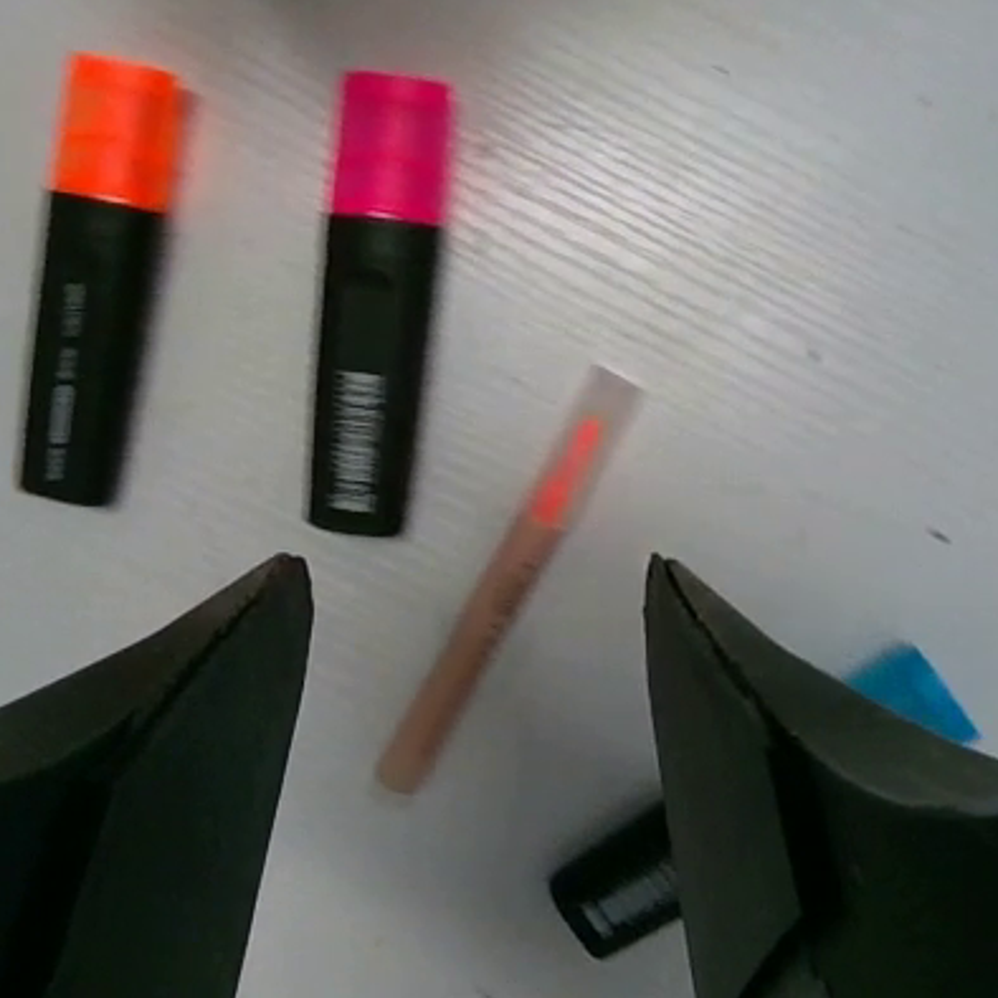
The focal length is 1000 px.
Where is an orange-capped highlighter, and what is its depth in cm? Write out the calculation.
Pixel: (125, 107)
Edge pixels: (65, 499), (131, 63)
Size in pixels = √((131 - 65)² + (499 - 63)²) = 441 px
Physical size ≈ 10.3 cm
Distance = focal length · physical size / size in pixels = 1000 · 10.3 / 441 = 23.4 cm
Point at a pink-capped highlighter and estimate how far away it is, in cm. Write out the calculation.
Pixel: (391, 176)
Edge pixels: (353, 534), (401, 78)
Size in pixels = √((401 - 353)² + (534 - 78)²) = 459 px
Physical size ≈ 10.4 cm
Distance = focal length · physical size / size in pixels = 1000 · 10.4 / 459 = 22.7 cm
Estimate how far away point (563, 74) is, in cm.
23.0
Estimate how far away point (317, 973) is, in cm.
25.7
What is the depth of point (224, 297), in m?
0.24
